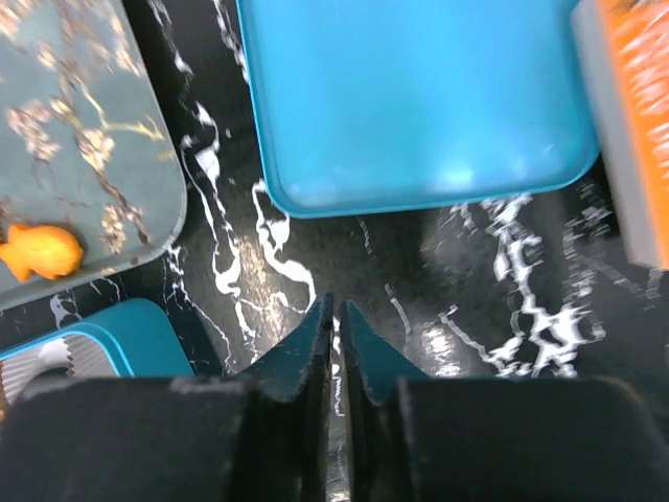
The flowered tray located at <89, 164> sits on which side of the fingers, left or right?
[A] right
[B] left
B
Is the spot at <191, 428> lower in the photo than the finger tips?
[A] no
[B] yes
B
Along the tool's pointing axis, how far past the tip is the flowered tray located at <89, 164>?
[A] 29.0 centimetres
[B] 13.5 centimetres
B
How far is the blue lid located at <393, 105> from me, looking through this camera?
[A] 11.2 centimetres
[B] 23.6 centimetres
B
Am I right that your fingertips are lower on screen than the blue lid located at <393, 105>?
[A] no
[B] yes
B
